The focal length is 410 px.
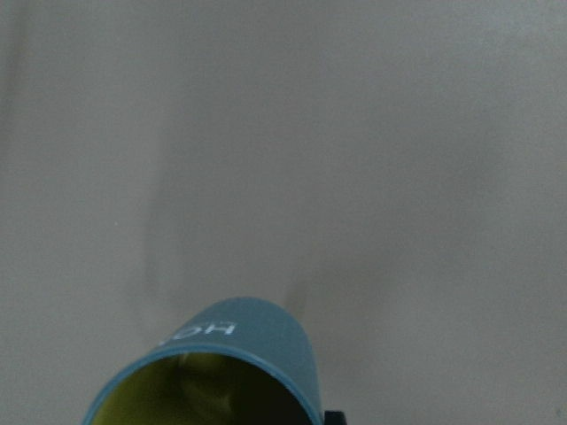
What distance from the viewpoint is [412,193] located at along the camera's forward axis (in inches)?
9.74

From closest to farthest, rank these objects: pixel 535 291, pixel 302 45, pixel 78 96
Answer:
1. pixel 535 291
2. pixel 302 45
3. pixel 78 96

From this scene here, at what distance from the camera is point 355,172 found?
0.253 m

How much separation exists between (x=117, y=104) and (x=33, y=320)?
0.163 metres

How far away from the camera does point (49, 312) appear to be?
286 millimetres

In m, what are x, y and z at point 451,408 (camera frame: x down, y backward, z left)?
(0.117, -0.242, -0.099)

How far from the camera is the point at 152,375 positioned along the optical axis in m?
0.174

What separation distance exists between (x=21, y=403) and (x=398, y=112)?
32.4cm

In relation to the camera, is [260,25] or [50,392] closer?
[260,25]

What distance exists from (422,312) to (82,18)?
0.983 ft

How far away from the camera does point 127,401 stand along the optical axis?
15.5 cm

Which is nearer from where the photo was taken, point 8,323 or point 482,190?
point 482,190

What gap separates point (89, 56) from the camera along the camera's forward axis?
0.931 ft

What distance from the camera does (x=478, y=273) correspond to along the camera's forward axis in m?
0.241

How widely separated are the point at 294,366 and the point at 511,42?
0.727 feet

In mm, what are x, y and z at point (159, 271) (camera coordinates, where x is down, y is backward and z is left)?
(40, -273, 83)

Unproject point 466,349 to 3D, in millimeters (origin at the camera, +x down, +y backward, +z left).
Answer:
(81, -241, -107)

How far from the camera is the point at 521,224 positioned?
23.7 centimetres

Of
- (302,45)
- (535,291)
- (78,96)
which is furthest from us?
(78,96)

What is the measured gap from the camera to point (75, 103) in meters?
0.285

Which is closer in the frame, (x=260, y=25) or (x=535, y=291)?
(x=535, y=291)

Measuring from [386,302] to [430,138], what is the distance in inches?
4.03
